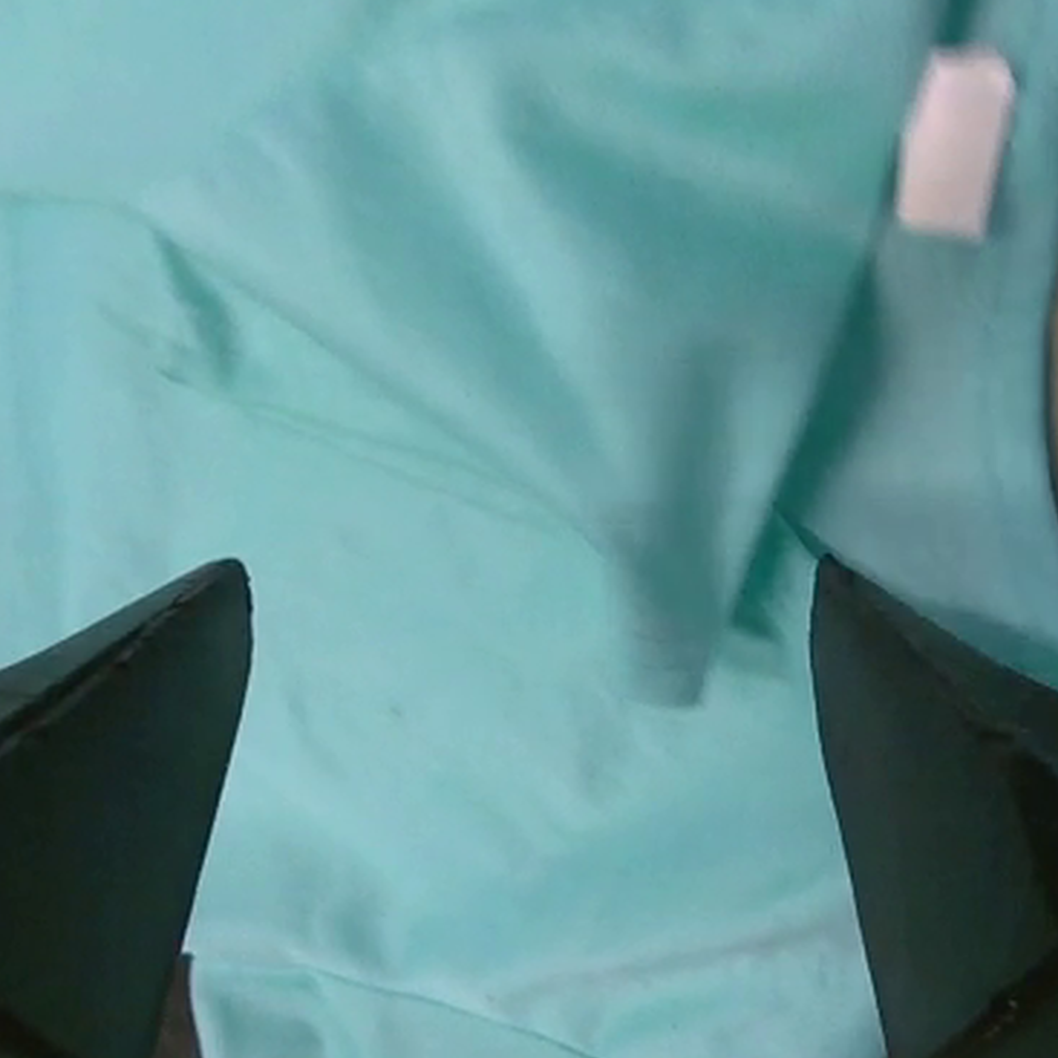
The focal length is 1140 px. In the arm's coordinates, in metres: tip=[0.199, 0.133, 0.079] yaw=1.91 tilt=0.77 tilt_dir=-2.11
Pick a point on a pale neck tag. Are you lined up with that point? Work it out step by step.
Pale neck tag: pixel (955, 136)
Spot straight below the gripper: (742, 453)
Error right in the image ≈ 0.031 m
Error up in the image ≈ 0.055 m
Image right, in the arm's axes = (cos(yaw), sin(yaw)) = (cos(1.91), sin(1.91)) = (-0.333, 0.943)
Image up, in the arm's axes = (-sin(yaw), cos(yaw)) = (-0.943, -0.333)
Move = error right × image right + error up × image up = 0.031 × (-0.333, 0.943) + 0.055 × (-0.943, -0.333) = (-0.062, 0.011) m
New position = tip + move = (0.199, 0.133) + (-0.062, 0.011) = (0.137, 0.144) m
Length of the move = √((-0.062)² + 0.011²) = 0.063 m
Lined up (within 0.02 m)? 0.063 ≥ 0.02, so no
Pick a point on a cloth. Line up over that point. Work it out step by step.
Cloth: pixel (347, 180)
Spot straight below the gripper: (742, 453)
Error right in the image ≈ -0.095 m
Error up in the image ≈ 0.044 m
Image right, in the arm's axes = (cos(yaw), sin(yaw)) = (cos(1.91), sin(1.91)) = (-0.333, 0.943)
Image up, in the arm's axes = (-sin(yaw), cos(yaw)) = (-0.943, -0.333)
Move = error right × image right + error up × image up = -0.095 × (-0.333, 0.943) + 0.044 × (-0.943, -0.333) = (-0.010, -0.104) m
New position = tip + move = (0.199, 0.133) + (-0.010, -0.104) = (0.189, 0.029) m
Length of the move = √((-0.010)² + (-0.104)²) = 0.104 m
Lined up to begin with (within 0.02 m)? 0.104 ≥ 0.02, so no
